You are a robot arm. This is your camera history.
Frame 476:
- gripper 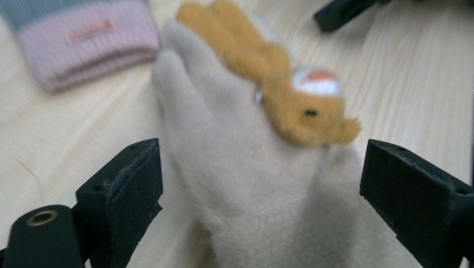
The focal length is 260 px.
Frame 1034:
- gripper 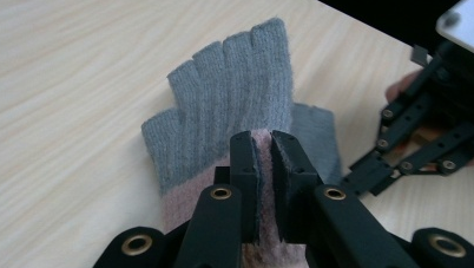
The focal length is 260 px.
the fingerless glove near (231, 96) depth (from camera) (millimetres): 168
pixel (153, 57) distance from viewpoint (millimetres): 260
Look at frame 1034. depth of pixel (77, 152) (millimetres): 186
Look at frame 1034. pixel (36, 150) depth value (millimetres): 181
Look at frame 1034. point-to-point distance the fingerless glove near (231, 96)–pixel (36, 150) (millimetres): 143
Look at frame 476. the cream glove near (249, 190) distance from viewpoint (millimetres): 95
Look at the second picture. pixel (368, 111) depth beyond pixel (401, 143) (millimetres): 94
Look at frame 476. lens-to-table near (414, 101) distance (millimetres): 186
